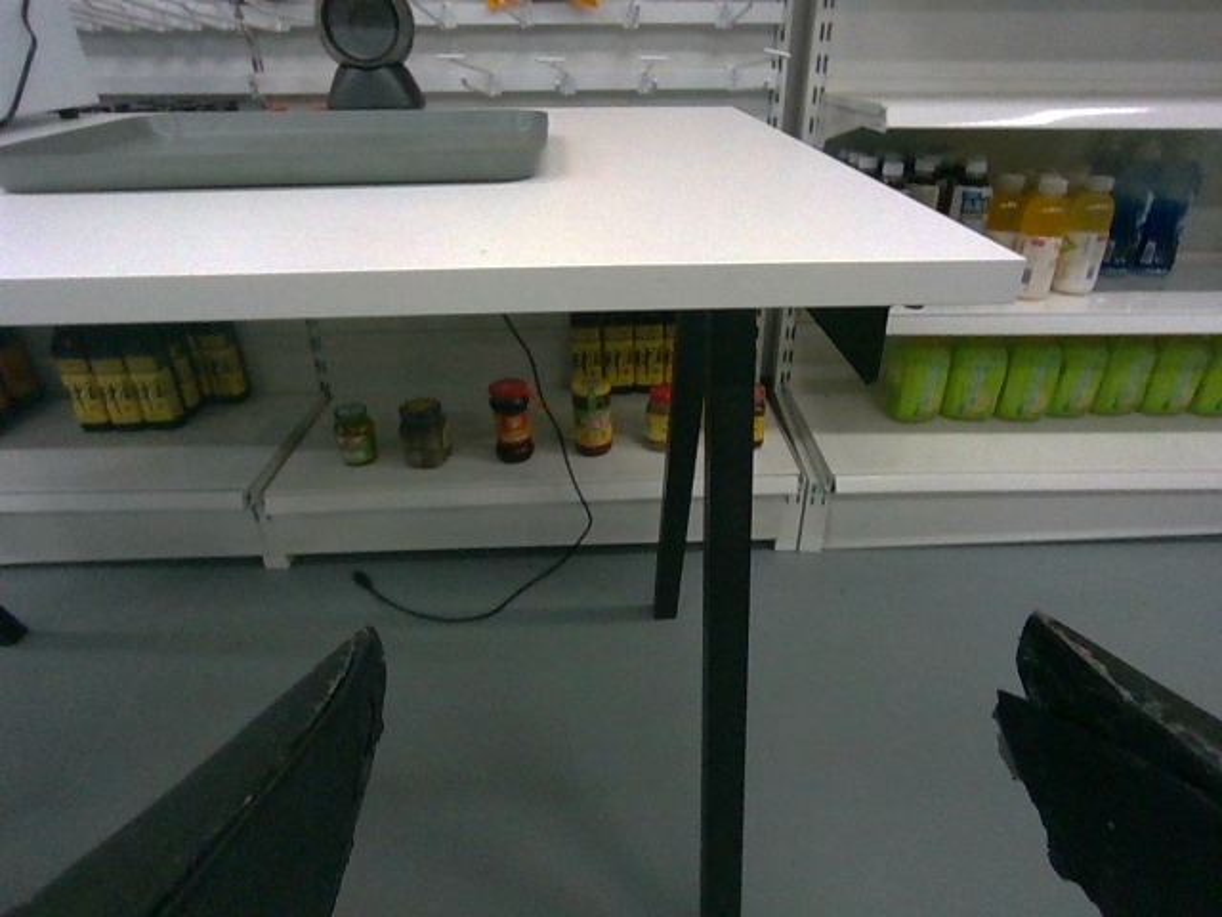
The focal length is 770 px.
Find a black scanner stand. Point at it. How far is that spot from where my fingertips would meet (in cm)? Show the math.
Where the fingertips would meet: pixel (692, 647), depth ≈ 10.1 cm
Black scanner stand: pixel (373, 48), depth ≈ 77.8 cm
Ahead = object depth - fingertip depth = 77.8 - 10.1 = 67.7 cm
Right of the fingertips ≈ -26.7 cm
Down from the fingertips ≈ -46.2 cm
Distance = √(ahead² + right² + down²) = √(67.7² + (-26.7)² + (-46.2)²) = 86.2 cm
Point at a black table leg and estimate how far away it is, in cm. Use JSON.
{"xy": [726, 612], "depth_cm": 65.8}
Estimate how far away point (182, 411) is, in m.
1.491
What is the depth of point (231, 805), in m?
0.068
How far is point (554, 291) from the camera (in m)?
0.368
